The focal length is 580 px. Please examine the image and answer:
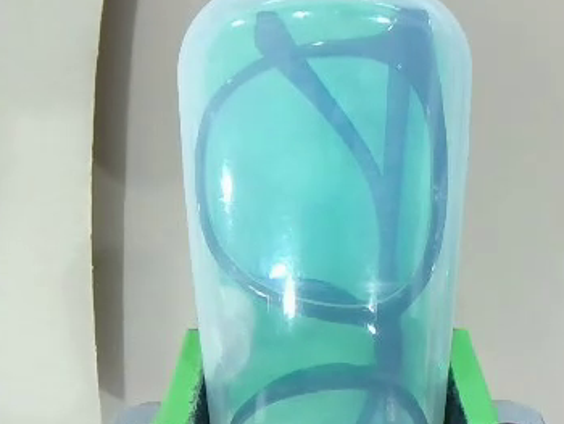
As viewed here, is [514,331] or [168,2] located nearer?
[168,2]

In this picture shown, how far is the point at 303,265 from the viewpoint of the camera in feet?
0.37

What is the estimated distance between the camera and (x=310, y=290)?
114 millimetres

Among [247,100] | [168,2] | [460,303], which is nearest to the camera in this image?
[247,100]

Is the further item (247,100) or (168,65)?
(168,65)

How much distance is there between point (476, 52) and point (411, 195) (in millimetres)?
199

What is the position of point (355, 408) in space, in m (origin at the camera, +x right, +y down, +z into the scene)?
(0.015, 0.042, 0.118)

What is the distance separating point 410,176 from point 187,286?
0.23 m

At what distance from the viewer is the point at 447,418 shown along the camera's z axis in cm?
12.3

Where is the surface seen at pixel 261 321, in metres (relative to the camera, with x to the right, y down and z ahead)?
(-0.004, 0.022, 0.118)

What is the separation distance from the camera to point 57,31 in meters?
0.25

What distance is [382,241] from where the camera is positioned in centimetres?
11.1

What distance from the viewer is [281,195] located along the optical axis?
0.11m

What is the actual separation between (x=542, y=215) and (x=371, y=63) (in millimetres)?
227

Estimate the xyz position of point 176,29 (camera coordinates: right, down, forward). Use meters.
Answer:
(-0.056, -0.093, 0.289)

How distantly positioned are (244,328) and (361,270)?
28 millimetres

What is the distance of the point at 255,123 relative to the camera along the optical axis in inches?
4.33

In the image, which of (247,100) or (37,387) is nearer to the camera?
(247,100)

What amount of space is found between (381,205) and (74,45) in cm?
20.7

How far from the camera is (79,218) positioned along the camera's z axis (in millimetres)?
285

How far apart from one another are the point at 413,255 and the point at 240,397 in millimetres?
48

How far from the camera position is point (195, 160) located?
116 millimetres

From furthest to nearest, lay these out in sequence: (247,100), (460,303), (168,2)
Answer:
(460,303)
(168,2)
(247,100)
